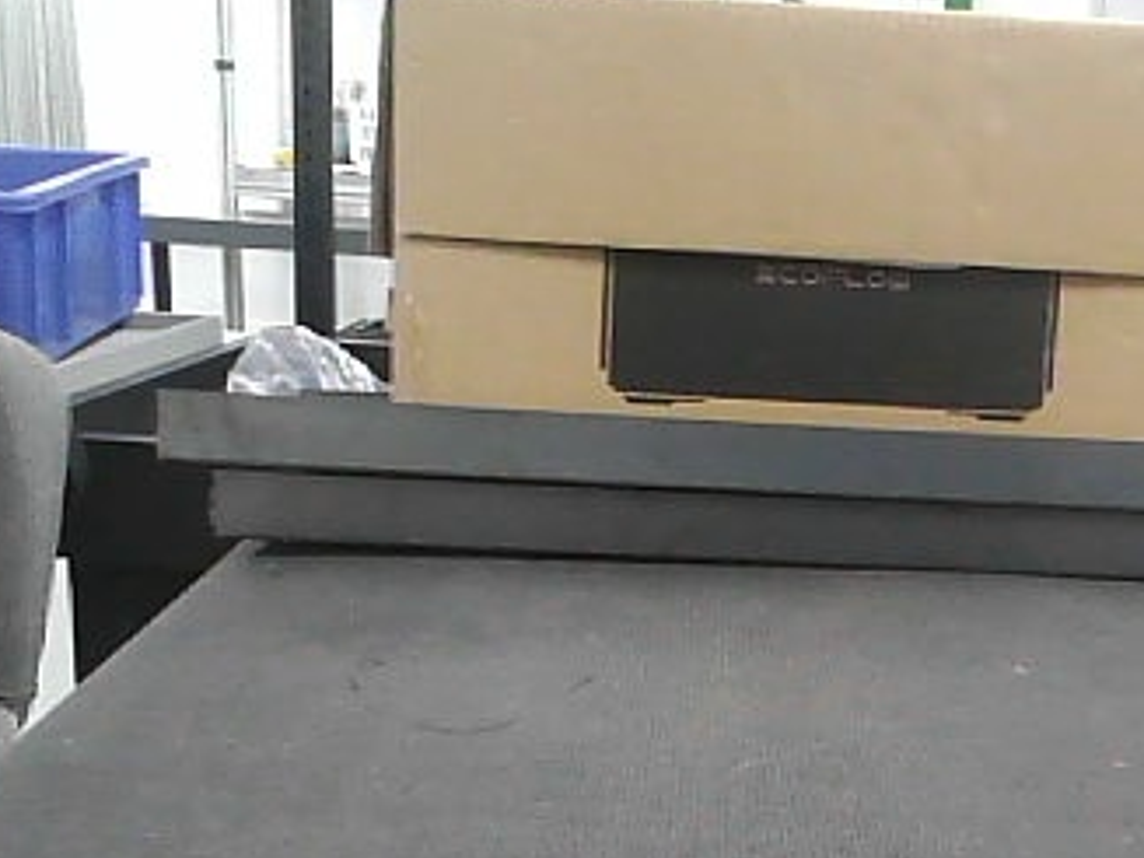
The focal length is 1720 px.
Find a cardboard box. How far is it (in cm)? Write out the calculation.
Location: (673, 204)
Edge pixels: (813, 422), (835, 13)
Apparent size = sqrt((835 - 813)^2 + (422 - 13)^2) = 410 px
Actual size: about 21.0 cm
Distance = focal length * actual size / apparent size = 1720 * 21.0 / 410 = 88.1 cm
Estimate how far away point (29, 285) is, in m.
1.404
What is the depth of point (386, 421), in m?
0.881
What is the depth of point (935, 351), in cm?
90.6
